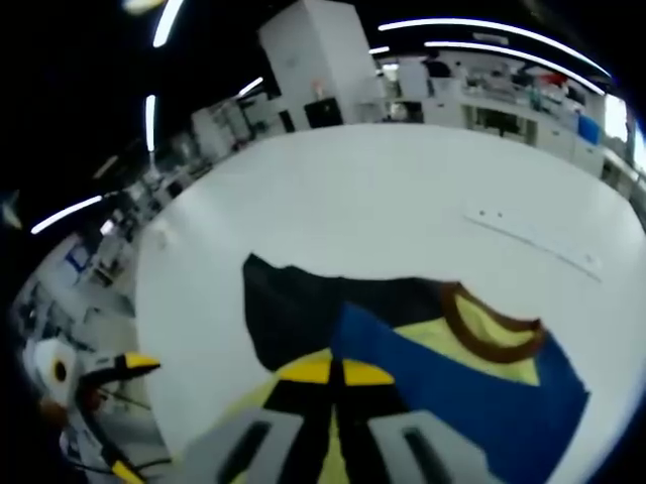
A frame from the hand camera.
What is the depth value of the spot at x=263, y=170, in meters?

Seen from the camera, the spot at x=263, y=170 lies at a depth of 0.734 m.

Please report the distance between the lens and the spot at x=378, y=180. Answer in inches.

From where the picture was taken, the spot at x=378, y=180 is about 17.1 in away.

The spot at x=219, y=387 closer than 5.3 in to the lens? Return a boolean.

false

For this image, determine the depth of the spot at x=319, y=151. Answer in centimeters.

The depth of the spot at x=319, y=151 is 70.0 cm.

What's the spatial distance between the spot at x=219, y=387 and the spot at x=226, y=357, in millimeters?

The Euclidean distance from the spot at x=219, y=387 to the spot at x=226, y=357 measures 44 mm.

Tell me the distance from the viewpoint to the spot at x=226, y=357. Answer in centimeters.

From where the picture was taken, the spot at x=226, y=357 is about 23.4 cm away.

